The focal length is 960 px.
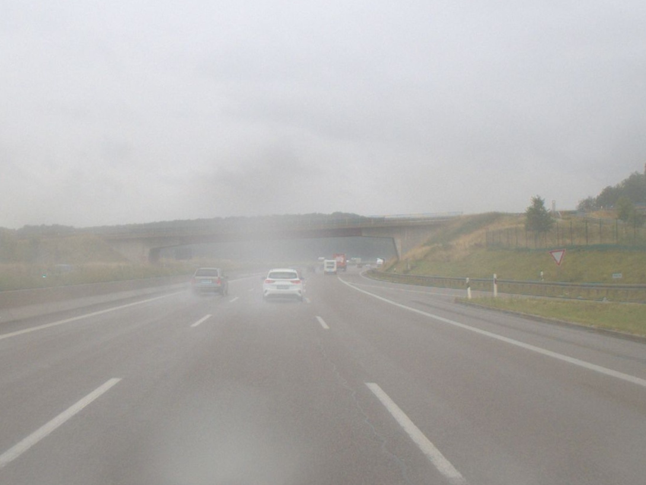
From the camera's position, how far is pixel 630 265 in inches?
2315

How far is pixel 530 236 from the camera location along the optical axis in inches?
2469

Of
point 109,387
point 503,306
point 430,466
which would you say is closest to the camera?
point 430,466

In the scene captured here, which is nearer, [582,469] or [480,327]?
[582,469]

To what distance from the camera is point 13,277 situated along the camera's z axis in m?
26.9

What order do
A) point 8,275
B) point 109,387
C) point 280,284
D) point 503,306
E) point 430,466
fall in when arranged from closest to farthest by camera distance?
point 430,466
point 109,387
point 8,275
point 503,306
point 280,284

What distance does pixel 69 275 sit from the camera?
35.5m

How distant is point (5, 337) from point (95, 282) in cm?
1782

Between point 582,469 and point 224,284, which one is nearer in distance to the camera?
point 582,469

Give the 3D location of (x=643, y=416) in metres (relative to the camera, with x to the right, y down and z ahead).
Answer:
(3.39, 1.76, 10.21)

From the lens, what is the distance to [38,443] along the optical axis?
8.22 m

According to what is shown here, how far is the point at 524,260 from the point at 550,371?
64.7 metres

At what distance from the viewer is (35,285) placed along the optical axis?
2916 cm

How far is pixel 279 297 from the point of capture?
40898mm

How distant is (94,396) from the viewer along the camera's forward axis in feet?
36.7

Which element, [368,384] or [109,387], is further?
[368,384]

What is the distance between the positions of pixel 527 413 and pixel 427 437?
90.1 inches

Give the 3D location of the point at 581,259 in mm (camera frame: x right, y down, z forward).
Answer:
(17893, 1150, 67049)

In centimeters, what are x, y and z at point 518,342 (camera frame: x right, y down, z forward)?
(417, 204, 2061)

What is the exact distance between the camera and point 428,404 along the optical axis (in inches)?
426

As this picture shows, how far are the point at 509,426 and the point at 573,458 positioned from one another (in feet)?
5.60

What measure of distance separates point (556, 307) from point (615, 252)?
92.8ft

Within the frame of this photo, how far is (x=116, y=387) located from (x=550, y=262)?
52834 mm
